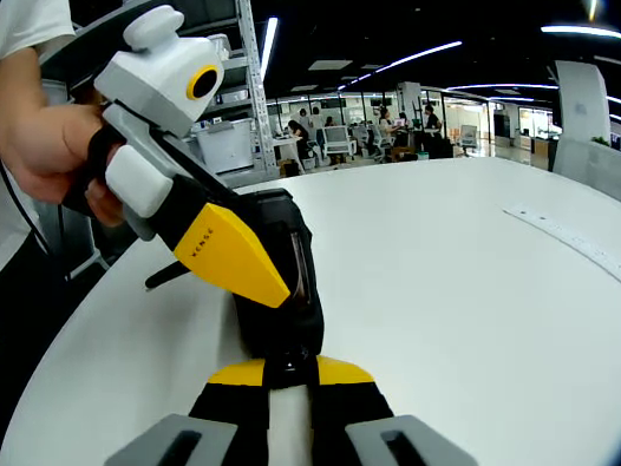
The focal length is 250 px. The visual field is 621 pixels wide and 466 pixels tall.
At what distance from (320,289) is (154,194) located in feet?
0.45

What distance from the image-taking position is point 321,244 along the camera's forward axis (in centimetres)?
25.9

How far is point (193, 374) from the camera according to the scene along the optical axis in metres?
0.12

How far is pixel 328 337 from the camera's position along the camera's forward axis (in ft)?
0.46

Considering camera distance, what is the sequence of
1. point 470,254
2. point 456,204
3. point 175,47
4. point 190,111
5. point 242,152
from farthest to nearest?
point 242,152, point 456,204, point 470,254, point 190,111, point 175,47

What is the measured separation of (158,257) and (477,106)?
7.26 metres

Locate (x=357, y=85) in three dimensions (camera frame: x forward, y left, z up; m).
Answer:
(5.393, -1.218, 3.687)

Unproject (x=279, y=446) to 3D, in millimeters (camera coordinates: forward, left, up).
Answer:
(79, 12, -94)

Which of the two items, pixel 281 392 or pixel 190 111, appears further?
pixel 190 111

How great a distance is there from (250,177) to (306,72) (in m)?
5.45

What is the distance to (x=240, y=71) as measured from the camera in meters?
0.96

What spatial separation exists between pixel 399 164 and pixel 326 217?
0.43 metres

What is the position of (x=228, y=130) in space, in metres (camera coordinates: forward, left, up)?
(1.114, 0.398, 0.512)

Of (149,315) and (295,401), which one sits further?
(149,315)

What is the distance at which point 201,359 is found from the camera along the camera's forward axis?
130 mm

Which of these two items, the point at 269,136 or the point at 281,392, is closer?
the point at 281,392

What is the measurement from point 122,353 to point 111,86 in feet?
0.58

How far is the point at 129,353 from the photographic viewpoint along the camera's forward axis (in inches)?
5.13

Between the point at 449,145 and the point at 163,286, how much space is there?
17.015 feet

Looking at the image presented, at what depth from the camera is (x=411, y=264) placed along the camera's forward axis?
0.662 ft

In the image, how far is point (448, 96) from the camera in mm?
4948

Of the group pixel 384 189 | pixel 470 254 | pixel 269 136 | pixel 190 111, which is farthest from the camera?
pixel 269 136

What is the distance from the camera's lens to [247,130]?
1135 millimetres
